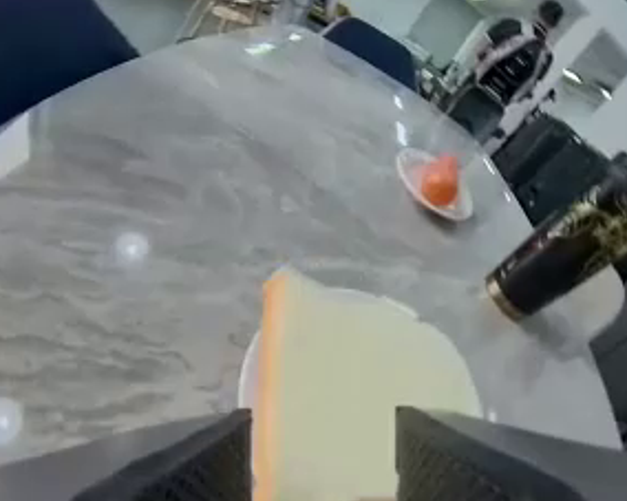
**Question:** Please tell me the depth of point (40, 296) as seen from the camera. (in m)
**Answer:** That's 0.141 m.

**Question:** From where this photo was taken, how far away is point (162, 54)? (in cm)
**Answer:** Around 34.9 cm.

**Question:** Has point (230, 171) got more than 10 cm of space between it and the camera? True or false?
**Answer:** True

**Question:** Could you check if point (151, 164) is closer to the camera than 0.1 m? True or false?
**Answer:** False

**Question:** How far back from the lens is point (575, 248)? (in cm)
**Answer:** It's 26.0 cm away.

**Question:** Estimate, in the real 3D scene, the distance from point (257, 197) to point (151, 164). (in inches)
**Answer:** Estimated: 3.3 in.

